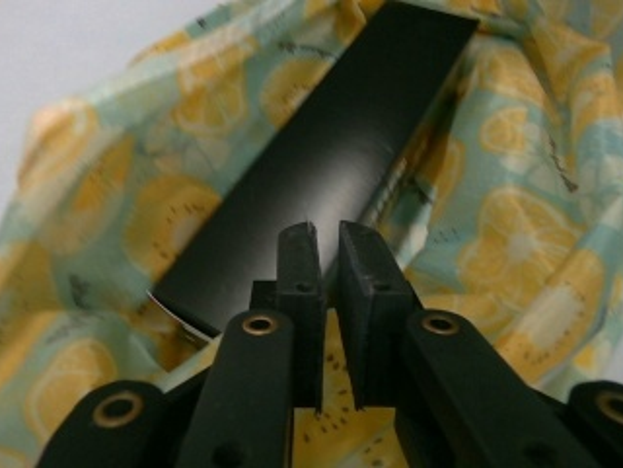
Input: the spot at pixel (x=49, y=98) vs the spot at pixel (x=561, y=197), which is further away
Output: The spot at pixel (x=49, y=98).
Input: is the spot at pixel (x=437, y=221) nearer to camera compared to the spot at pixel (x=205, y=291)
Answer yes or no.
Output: No.
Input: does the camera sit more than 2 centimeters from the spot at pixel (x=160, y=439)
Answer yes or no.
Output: Yes.
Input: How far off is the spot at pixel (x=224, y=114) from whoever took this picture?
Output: Approx. 18.1 centimeters.
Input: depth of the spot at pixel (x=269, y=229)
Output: Approx. 14.5 centimeters.
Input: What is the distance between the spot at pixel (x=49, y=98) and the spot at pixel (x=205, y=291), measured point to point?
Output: Approx. 21.8 centimeters.
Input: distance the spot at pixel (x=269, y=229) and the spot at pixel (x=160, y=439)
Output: Approx. 9.6 centimeters.
